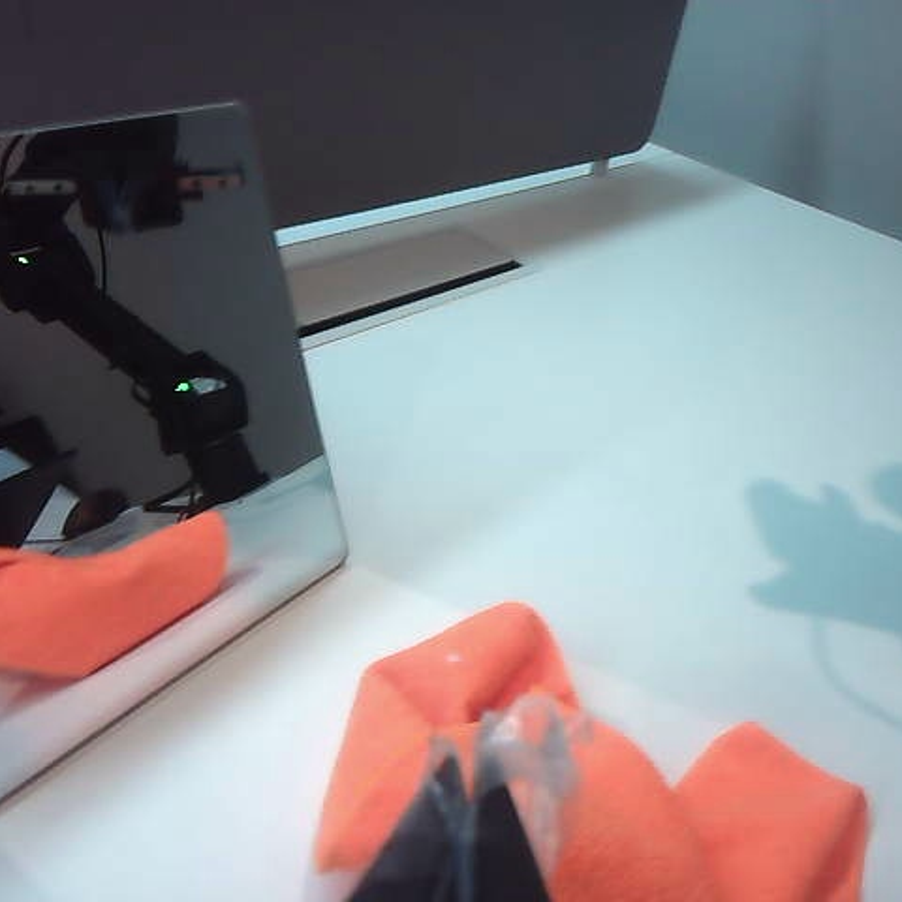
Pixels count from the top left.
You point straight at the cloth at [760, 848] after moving 9.1 cm to the right and 22.3 cm down.
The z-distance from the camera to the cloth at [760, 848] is 34.0 cm.
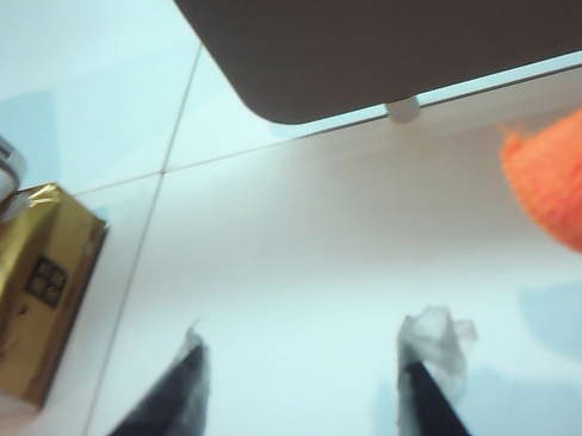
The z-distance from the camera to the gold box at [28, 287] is 32.9 cm.
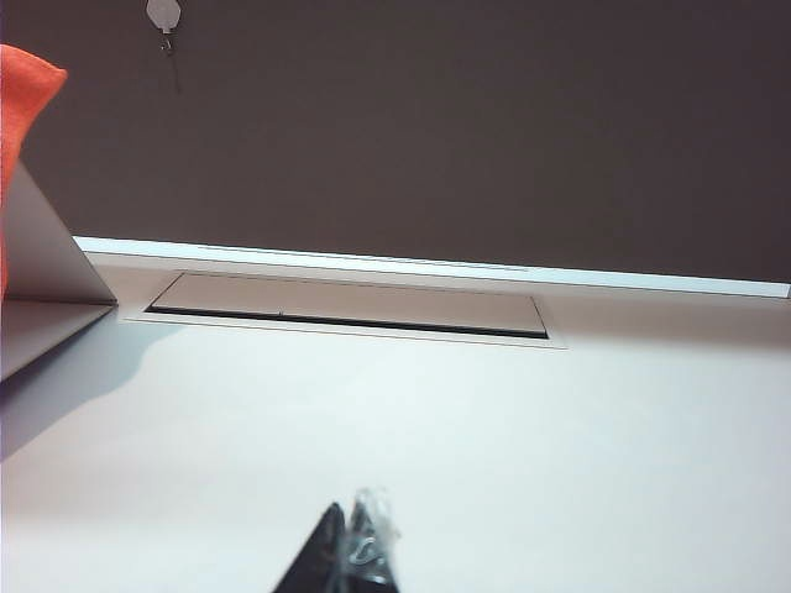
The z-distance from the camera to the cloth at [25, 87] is 32.7 cm.
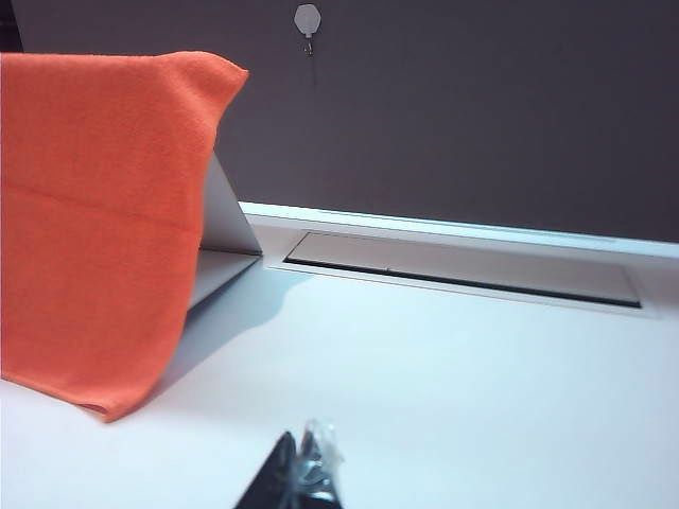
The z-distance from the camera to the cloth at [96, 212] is 35.6 cm.
